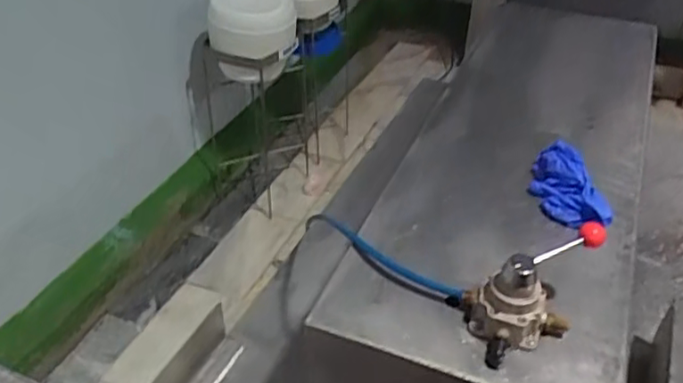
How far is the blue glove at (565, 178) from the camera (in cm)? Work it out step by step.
Edge pixels: (556, 140), (605, 226)
Real size ~ 11.7 cm
Size in the image = sqrt((605 - 556)**2 + (226 - 140)**2) = 99 px
Focal length ~ 640 px
Depth = focal length * real size / size in the image = 640 * 11.7 / 99 = 75.6 cm
